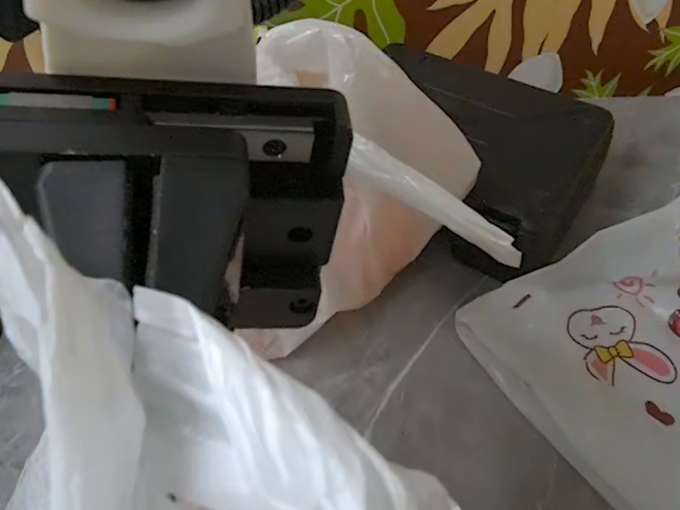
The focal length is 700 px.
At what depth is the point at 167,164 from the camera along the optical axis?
15.6cm

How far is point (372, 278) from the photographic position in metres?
0.505

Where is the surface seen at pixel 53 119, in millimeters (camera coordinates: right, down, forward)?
(-67, -30, 158)

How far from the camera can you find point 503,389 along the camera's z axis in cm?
50.0

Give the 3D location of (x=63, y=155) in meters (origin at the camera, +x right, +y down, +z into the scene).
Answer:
(-0.063, -0.021, 0.153)

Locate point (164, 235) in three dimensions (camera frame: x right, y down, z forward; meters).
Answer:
(-0.039, -0.005, 0.155)

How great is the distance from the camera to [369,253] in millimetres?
488

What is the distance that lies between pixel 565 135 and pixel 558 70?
0.237 meters

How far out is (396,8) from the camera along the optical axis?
0.730 m

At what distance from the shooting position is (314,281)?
20.5cm

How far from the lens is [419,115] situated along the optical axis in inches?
18.29

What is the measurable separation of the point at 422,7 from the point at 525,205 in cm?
29.5

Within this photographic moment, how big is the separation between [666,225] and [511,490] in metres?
0.234

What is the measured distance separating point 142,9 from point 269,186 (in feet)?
0.235

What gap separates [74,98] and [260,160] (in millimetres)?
48

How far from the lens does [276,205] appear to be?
0.633ft

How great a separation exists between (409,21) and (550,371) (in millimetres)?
398

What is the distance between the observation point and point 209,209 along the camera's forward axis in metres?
0.157
